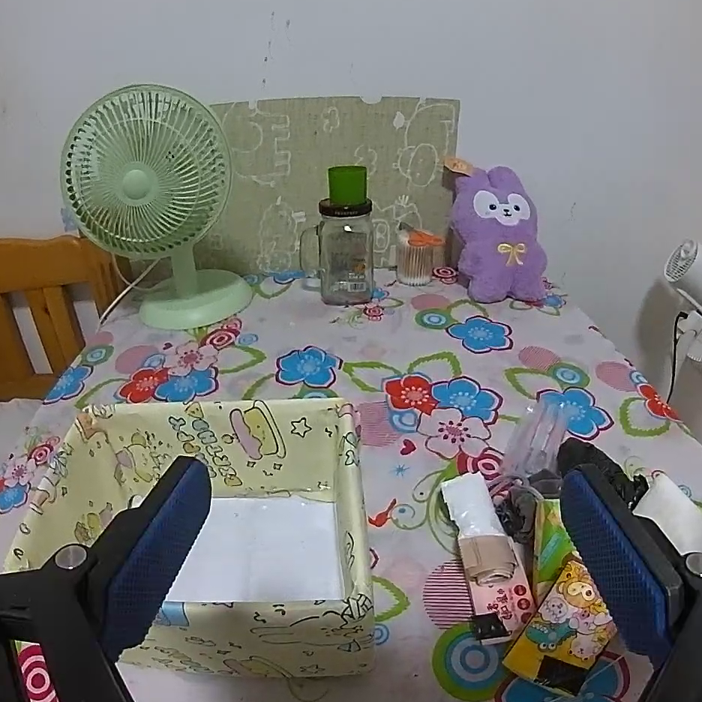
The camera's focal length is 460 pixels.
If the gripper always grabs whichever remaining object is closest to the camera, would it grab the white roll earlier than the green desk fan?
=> Yes.
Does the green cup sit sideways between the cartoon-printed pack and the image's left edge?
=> Yes.
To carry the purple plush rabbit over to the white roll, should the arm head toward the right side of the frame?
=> Yes.
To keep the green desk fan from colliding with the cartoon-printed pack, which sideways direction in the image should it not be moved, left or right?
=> Right.
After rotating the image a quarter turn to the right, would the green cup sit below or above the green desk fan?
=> Below.
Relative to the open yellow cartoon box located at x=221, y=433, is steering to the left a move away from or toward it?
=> Toward.
